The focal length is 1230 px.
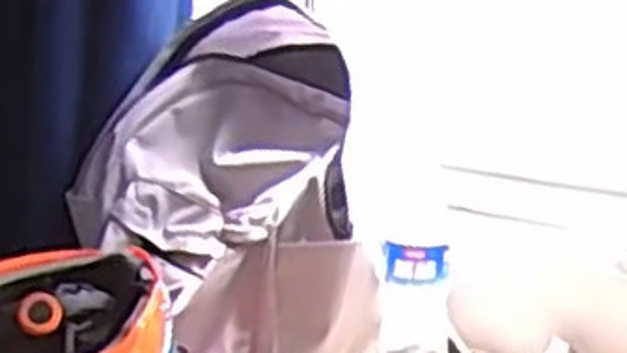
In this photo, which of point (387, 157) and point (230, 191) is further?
point (230, 191)

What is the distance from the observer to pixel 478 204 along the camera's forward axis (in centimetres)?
116.4

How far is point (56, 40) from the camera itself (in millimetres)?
1364

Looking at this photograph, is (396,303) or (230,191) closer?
(396,303)

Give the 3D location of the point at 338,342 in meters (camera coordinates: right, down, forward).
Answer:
(0.024, 0.156, 1.161)

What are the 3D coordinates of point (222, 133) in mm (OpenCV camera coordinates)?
(-99, -47, 1347)

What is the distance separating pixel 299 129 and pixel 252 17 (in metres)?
0.16

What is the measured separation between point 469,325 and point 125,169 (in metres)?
0.40

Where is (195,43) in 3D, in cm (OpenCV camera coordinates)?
(-13.4, -15.0, 140.2)

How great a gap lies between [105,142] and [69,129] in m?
0.08

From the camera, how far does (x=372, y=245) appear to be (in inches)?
45.14

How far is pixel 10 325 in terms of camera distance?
956 mm

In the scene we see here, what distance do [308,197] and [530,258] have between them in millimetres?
229

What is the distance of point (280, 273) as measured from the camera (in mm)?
1153

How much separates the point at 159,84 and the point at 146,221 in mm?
164

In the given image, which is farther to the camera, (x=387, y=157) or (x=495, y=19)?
(x=495, y=19)

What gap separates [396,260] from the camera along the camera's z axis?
45.32 inches

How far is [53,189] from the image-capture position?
1456mm

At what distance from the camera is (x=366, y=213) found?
114.1 cm

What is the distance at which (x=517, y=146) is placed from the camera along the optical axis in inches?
46.91

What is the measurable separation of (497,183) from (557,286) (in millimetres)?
123
